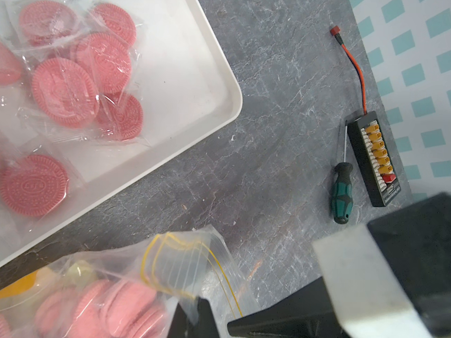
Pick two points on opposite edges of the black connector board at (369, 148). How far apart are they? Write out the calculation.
Real size ≈ 14.3 cm
Edges: (359, 117), (388, 202)
Size in pixels = √((388 − 359)² + (202 − 117)²) = 90 px
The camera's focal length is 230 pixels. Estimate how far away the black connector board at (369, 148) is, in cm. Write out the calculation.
Distance = focal length × real size / size in pixels = 230 × 14.3 / 90 = 36.5 cm
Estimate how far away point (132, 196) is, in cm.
21.9
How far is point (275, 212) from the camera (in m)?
0.297
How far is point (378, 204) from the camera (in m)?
0.389
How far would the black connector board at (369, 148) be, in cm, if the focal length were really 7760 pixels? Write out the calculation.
Distance = focal length × real size / size in pixels = 7760 × 14.3 / 90 = 1233.0 cm
